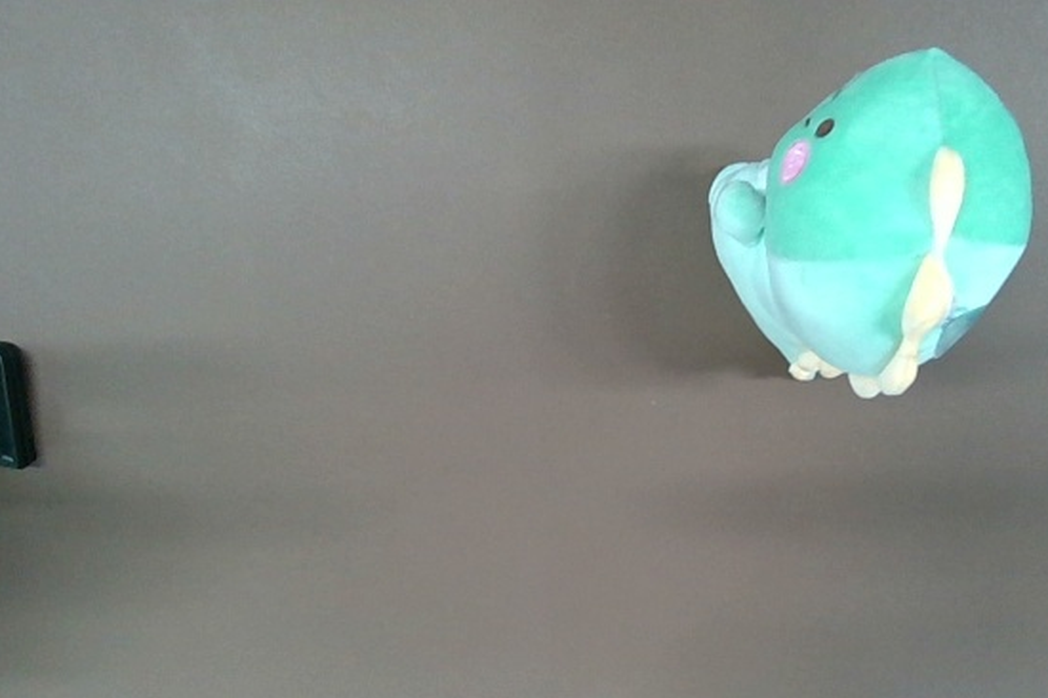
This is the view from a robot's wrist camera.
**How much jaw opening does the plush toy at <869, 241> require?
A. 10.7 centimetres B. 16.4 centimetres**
A

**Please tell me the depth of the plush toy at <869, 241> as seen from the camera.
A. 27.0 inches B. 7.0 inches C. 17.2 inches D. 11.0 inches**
D

